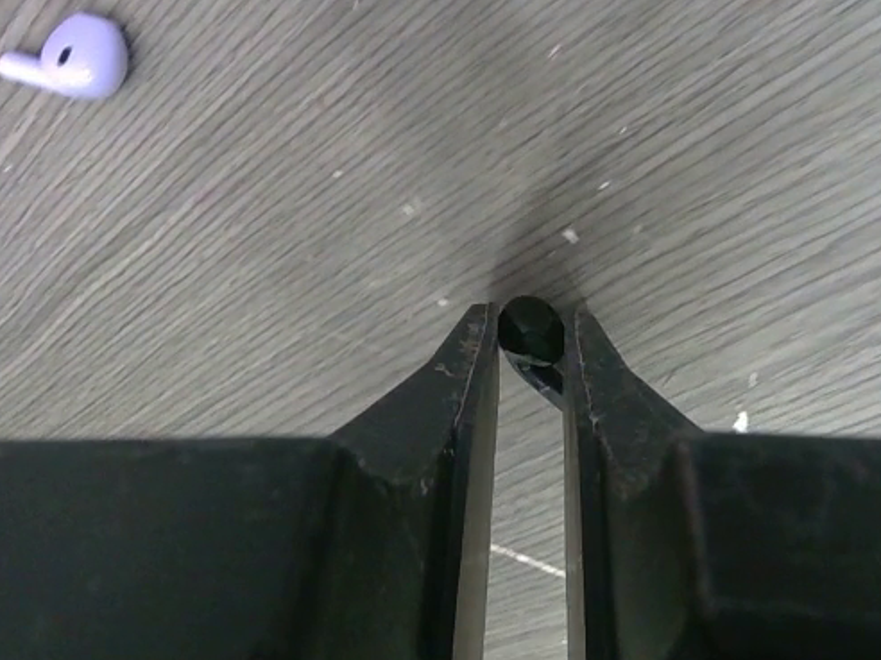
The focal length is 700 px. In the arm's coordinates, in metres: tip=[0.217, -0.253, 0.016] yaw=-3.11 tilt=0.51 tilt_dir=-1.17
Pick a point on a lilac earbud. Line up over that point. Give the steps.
Lilac earbud: at (83, 61)
Going straight down, the gripper lands at: (525, 322)
Gap right in the image ≈ -0.088 m
Gap up in the image ≈ 0.052 m
Image right, in the arm's axes = (cos(yaw), sin(yaw)) = (cos(-3.11), sin(-3.11)) = (-1.000, -0.032)
Image up, in the arm's axes = (-sin(yaw), cos(yaw)) = (0.032, -1.000)
Move = gap right · image right + gap up · image up = -0.088 · (-1.000, -0.032) + 0.052 · (0.032, -1.000) = (0.090, -0.049) m
Goal = tip + move = (0.217, -0.253) + (0.090, -0.049) = (0.307, -0.302) m
Length of the move = √(0.090² + (-0.049)²) = 0.102 m
Lined up before moving (within 0.02 m)? 0.102 ≥ 0.02, so no
